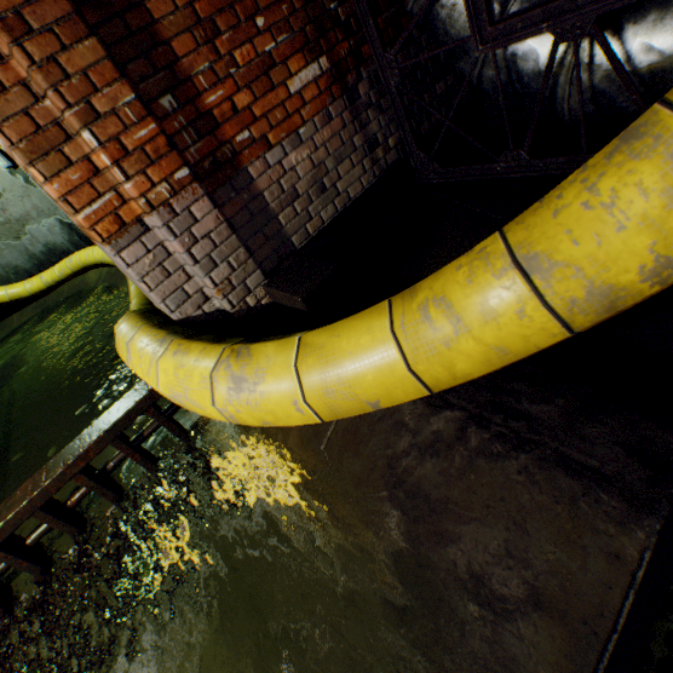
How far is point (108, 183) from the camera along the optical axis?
2.11m

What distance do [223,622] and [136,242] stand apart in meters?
2.18

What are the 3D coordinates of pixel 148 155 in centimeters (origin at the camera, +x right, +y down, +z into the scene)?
(-101, -97, 205)

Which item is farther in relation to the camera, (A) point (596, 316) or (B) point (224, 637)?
(B) point (224, 637)

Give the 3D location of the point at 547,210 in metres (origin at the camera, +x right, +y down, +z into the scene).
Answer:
(0.59, -0.35, 1.08)

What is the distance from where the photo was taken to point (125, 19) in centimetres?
193

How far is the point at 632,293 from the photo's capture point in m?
1.02

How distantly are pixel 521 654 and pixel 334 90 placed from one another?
3.21 meters

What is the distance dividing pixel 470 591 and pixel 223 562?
1.52m

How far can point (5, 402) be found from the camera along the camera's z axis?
5.98 meters

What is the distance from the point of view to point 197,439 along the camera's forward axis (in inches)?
121

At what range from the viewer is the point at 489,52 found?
179 cm

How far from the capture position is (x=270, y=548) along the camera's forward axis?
2119mm

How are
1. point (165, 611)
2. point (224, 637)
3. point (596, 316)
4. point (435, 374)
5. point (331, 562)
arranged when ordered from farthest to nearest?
point (165, 611) → point (224, 637) → point (331, 562) → point (435, 374) → point (596, 316)

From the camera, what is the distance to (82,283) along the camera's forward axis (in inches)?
351

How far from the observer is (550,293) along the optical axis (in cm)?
107

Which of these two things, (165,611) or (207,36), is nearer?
(207,36)

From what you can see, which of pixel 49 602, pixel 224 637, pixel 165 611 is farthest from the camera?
pixel 49 602

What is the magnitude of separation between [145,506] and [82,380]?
332 centimetres

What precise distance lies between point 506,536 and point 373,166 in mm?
2681

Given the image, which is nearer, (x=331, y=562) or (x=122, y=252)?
(x=331, y=562)

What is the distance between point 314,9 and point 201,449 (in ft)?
10.4

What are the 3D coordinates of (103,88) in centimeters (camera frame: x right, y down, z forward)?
(-114, -121, 187)
